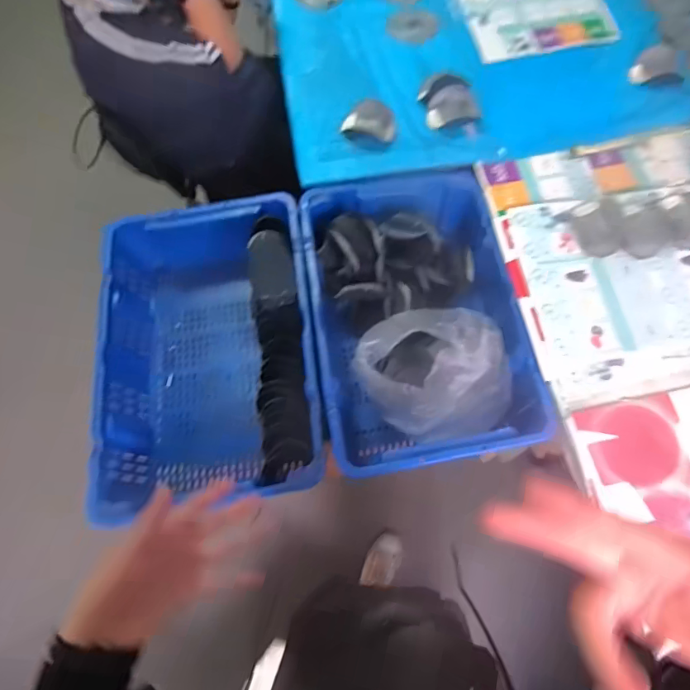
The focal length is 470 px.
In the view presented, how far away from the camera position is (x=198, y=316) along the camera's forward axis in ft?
4.011

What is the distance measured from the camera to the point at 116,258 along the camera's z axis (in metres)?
1.150

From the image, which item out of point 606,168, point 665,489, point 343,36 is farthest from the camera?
point 343,36

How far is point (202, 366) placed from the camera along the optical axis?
119.3 cm

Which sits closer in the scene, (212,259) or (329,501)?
(212,259)

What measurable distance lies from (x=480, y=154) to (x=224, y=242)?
0.679m

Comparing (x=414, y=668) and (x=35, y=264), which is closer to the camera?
(x=414, y=668)

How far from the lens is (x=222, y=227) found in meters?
1.163

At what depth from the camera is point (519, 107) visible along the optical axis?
4.035 feet

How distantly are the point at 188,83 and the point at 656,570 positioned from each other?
1433mm

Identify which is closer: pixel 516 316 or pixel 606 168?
pixel 516 316

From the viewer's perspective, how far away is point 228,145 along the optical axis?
1.362 metres

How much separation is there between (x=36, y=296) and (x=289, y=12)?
1061 mm

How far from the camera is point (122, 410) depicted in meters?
1.072

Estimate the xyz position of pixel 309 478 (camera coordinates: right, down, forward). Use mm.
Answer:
(-56, 230, 825)

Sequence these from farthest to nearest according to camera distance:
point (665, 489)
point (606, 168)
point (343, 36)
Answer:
point (343, 36) > point (606, 168) > point (665, 489)

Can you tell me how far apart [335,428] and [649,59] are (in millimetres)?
1264

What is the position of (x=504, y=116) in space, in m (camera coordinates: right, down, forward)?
(0.432, -0.614, 1.209)

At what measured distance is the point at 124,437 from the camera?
1.050 m

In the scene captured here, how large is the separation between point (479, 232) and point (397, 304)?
28.1 centimetres

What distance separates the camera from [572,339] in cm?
91.2

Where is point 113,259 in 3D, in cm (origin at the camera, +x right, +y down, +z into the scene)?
(-51.8, -19.5, 114.8)

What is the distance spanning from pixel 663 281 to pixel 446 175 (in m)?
0.565
